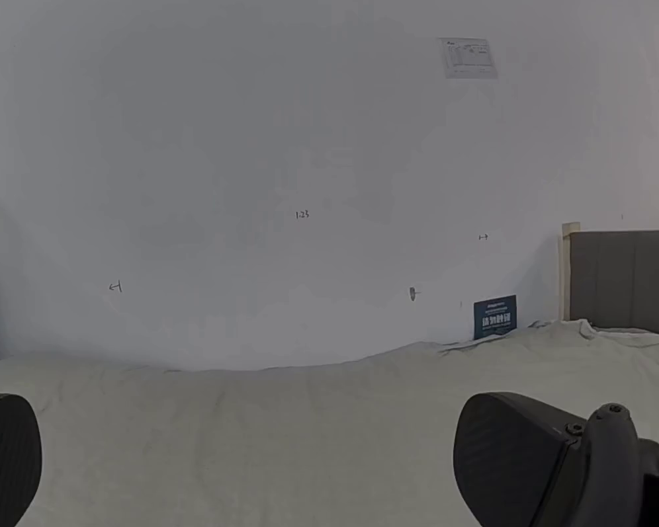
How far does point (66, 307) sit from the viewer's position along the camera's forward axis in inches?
43.21

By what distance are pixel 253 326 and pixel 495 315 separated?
32.52 inches

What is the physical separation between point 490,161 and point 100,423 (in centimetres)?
137.5

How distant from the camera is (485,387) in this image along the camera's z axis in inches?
32.43

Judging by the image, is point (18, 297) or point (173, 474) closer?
point (173, 474)

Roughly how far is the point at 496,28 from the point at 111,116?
148.2 centimetres

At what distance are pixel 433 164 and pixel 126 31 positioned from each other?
1200 millimetres

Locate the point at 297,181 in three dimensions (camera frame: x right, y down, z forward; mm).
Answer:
(-97, -256, 1154)

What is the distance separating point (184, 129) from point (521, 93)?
122.7 cm

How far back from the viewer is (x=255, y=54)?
1.10 meters

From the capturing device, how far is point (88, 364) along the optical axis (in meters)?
1.04

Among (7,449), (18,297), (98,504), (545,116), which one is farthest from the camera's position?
(545,116)

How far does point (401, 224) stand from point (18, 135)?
145.4 cm

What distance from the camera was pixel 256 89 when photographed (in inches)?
43.91

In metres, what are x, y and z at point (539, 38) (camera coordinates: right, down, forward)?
(0.907, -0.847, 1.208)

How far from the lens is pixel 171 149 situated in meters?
1.10

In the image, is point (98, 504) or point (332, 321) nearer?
point (98, 504)

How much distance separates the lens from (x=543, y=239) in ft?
4.14

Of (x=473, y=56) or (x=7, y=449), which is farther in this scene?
(x=473, y=56)

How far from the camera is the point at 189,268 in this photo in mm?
1135

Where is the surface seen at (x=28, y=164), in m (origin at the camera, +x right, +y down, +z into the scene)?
(-1.097, -0.341, 1.037)

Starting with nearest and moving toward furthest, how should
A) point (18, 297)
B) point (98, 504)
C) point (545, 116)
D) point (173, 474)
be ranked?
point (98, 504), point (173, 474), point (18, 297), point (545, 116)

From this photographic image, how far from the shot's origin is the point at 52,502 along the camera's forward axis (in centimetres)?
39.3
